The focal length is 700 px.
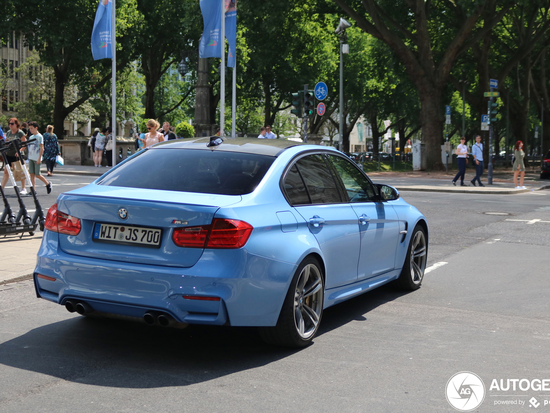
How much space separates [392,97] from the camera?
5681 cm

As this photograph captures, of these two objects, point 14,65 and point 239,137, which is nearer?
point 239,137

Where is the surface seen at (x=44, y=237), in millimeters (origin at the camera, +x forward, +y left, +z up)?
(5085, 1669, -225)

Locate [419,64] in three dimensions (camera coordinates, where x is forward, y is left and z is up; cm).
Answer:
(3377, -698, 690)

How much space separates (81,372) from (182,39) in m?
41.4

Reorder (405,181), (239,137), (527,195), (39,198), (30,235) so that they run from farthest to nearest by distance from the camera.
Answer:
(405,181) > (527,195) > (39,198) > (30,235) > (239,137)

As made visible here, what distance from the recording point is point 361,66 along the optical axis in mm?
55024

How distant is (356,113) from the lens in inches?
2504

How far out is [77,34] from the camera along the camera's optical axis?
37.5 metres

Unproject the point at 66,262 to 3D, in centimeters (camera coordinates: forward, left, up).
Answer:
(478, 142, -38)

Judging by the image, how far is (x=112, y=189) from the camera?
4.96 meters

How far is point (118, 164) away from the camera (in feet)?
18.2

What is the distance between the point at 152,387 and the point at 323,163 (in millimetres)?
2541

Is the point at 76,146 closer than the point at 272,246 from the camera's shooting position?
No

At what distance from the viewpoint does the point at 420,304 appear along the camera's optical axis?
684 cm

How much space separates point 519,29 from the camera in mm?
39262

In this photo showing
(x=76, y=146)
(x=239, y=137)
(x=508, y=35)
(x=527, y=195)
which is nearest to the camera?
(x=239, y=137)

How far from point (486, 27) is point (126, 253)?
3149cm

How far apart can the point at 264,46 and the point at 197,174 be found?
3936 centimetres

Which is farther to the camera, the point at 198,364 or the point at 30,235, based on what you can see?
the point at 30,235

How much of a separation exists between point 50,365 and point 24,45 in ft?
124

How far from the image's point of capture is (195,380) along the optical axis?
4.36 m

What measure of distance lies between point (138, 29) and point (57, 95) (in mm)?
6151
